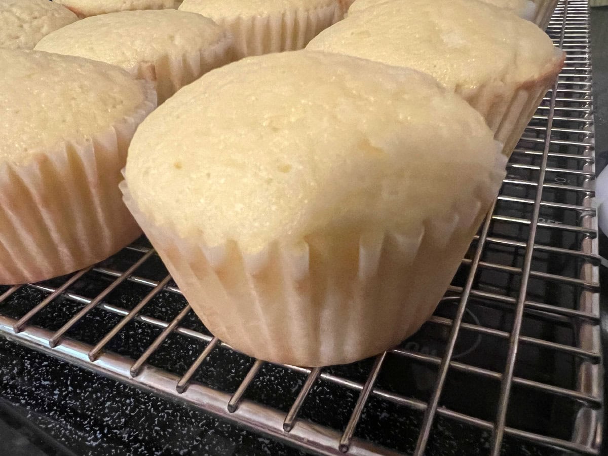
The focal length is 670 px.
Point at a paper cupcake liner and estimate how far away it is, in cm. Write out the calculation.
Location: (321, 283)
Edges: (187, 298), (458, 265)
Span in pixels = √((458 − 187)² + (298 − 265)²) = 273 px
Real span ≈ 5.2 cm
Distance from the camera = focal length × real span / span in pixels = 670 × 5.2 / 273 = 12.8 cm
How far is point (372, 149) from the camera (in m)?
0.12
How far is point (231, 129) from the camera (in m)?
0.12
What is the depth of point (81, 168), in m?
0.16
